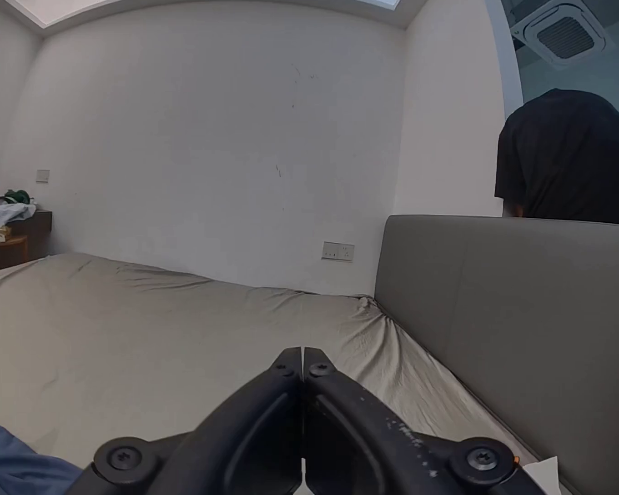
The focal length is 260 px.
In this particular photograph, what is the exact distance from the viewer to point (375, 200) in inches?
56.93

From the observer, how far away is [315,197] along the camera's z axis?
1.41 metres

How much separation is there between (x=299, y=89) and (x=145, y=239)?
4.154 feet

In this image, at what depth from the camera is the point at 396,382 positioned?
653mm

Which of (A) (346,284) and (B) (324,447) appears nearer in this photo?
(B) (324,447)

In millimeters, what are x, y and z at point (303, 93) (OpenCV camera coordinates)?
(-36, -894, 1327)

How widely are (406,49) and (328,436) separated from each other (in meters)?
1.98

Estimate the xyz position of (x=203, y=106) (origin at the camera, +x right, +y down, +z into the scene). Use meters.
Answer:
(-0.622, -0.820, 1.275)

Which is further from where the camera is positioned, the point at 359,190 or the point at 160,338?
the point at 359,190

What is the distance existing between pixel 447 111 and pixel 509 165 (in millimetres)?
505

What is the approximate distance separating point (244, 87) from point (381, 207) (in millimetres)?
1075

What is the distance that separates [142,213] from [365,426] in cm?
162.4

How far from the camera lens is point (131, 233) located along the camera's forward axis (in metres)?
1.32

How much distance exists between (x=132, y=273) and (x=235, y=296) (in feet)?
2.00

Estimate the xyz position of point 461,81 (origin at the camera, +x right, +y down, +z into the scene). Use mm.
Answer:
(639, -689, 809)

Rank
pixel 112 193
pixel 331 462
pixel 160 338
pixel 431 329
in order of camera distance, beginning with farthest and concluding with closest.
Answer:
pixel 112 193, pixel 431 329, pixel 160 338, pixel 331 462

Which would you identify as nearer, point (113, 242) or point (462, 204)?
point (462, 204)

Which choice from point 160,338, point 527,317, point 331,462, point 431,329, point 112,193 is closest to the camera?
point 331,462

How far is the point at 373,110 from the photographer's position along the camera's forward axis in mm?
1380

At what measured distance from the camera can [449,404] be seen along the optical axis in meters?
0.54

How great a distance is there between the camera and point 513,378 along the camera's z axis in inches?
17.04

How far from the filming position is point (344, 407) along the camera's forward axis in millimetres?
67

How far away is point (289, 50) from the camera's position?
1.28m
